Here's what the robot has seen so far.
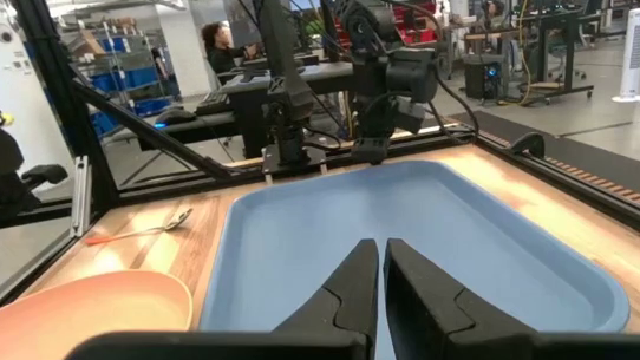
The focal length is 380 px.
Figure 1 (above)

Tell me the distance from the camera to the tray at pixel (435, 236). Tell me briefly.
About 42.8 cm.
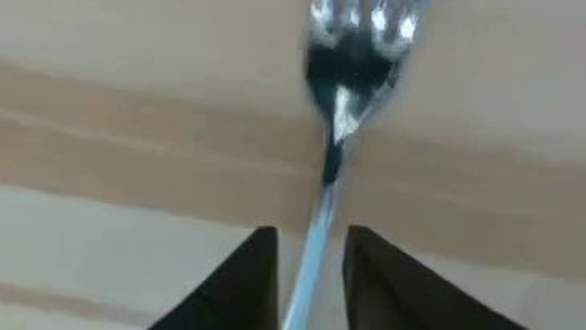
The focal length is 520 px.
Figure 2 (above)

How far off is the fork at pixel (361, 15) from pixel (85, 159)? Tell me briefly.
The distance is about 8.3 cm.
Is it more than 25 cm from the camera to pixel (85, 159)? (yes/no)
no
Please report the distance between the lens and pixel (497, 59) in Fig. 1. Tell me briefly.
I'd say 366.9 cm.
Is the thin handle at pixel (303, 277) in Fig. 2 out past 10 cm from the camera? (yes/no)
yes
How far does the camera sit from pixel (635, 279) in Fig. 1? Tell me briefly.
The camera is 31.0 cm from pixel (635, 279) in Fig. 1.
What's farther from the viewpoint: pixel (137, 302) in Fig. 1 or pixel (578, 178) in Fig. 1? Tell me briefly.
Pixel (578, 178) in Fig. 1 is further away.
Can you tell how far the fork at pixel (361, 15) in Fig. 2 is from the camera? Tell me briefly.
Its depth is about 12.9 cm.
